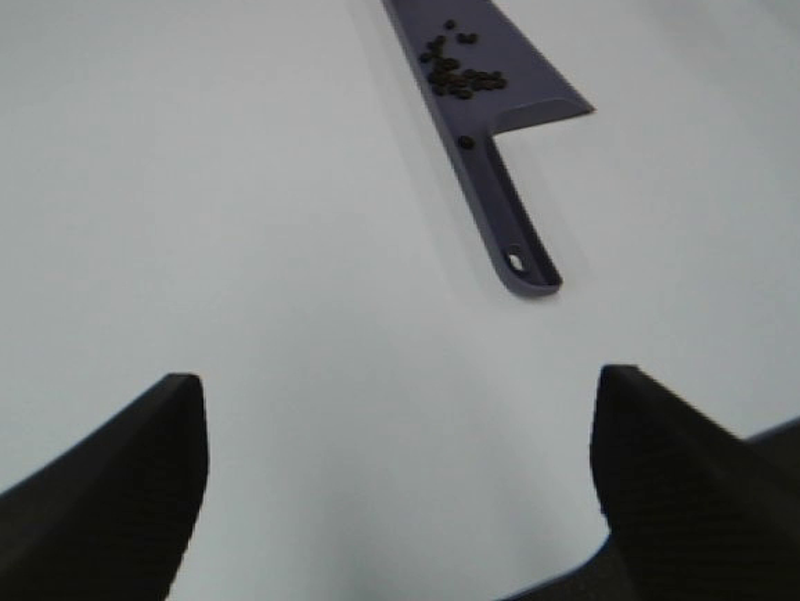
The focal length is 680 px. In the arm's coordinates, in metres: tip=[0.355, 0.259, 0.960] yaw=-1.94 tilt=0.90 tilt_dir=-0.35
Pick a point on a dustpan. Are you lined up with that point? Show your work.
Dustpan: at (489, 74)
Where the gripper would land if lowered straight down: (391, 563)
Error right in the image ≈ 0.071 m
Error up in the image ≈ 0.336 m
Image right, in the arm's axes = (cos(yaw), sin(yaw)) = (cos(-1.94), sin(-1.94)) = (-0.361, -0.933)
Image up, in the arm's axes = (-sin(yaw), cos(yaw)) = (0.933, -0.361)
Move = error right * image right + error up * image up = 0.071 * (-0.361, -0.933) + 0.336 * (0.933, -0.361) = (0.288, -0.188) m
Goal = tip + move = (0.355, 0.259) + (0.288, -0.188) = (0.643, 0.071) m
Distance to move = sqrt(0.288^2 + (-0.188)^2) = 0.344 m
Lined up (within 0.02 m)? 0.344 >= 0.02, so no
